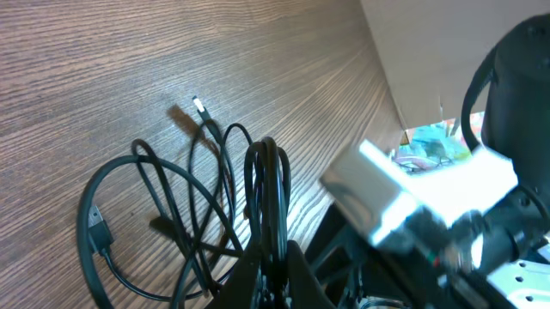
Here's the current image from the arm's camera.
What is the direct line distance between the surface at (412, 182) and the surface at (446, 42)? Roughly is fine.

Somewhere around 0.71 m.

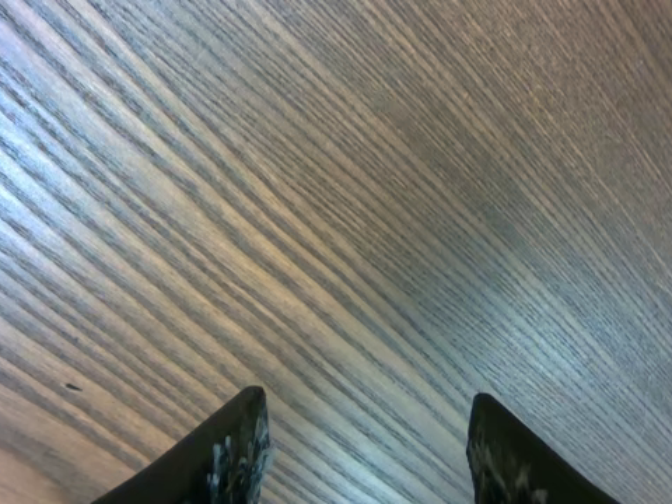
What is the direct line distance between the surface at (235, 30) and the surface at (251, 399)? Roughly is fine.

Somewhere around 0.09 m.

